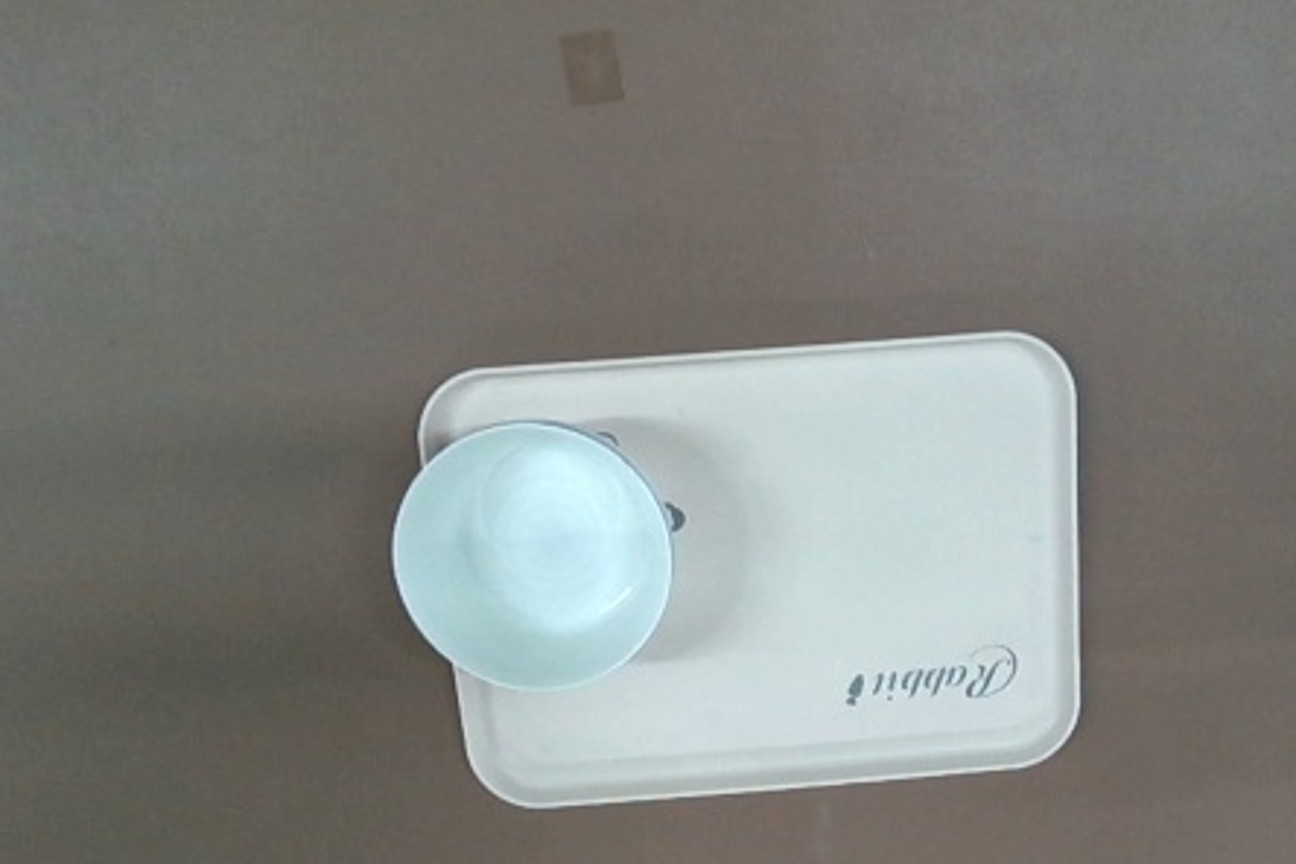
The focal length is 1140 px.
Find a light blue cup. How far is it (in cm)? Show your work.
Location: (532, 535)
Edge pixels: (395, 556), (672, 556)
Size in the image = 672 − 395 = 277 px
True size ≈ 11.8 cm
Depth = focal length × true size ÷ size in the image = 1140 × 11.8 ÷ 277 = 48.6 cm
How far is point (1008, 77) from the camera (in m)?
0.504
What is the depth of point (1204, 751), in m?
0.588
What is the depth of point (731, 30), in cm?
49.4
